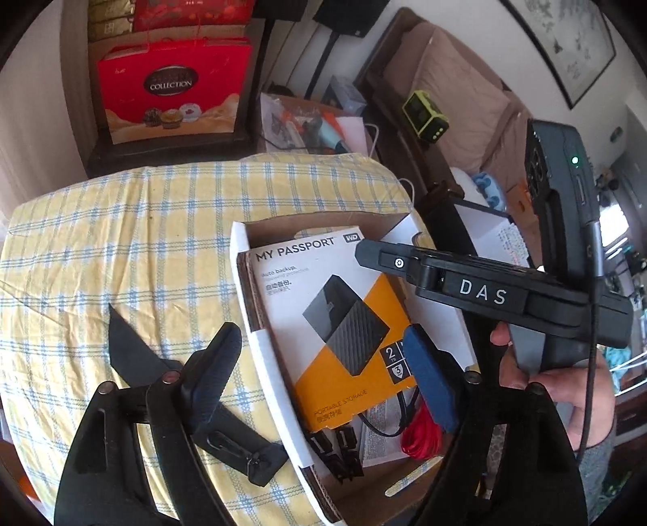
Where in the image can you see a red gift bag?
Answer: [174, 93]
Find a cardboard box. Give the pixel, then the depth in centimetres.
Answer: [243, 283], 16 cm
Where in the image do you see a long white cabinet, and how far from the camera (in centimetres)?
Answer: long white cabinet not visible
